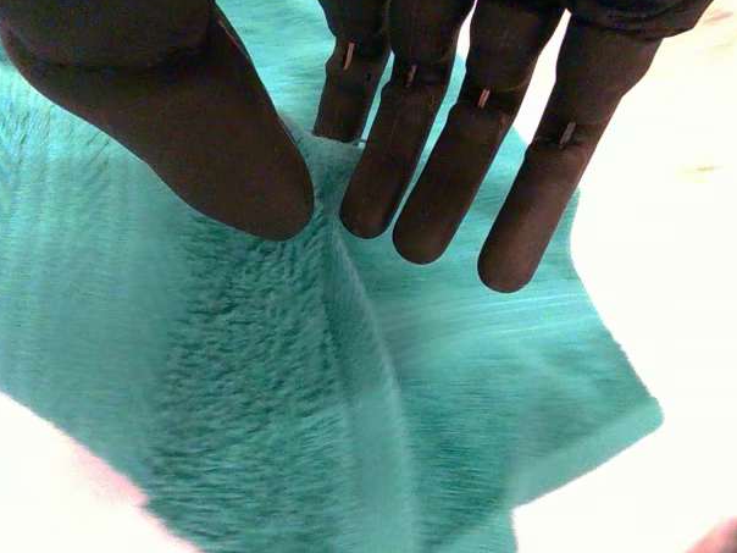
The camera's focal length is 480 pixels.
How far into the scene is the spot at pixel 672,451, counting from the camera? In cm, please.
28.9
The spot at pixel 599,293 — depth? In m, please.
0.339
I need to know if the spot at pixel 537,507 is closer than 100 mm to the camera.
no
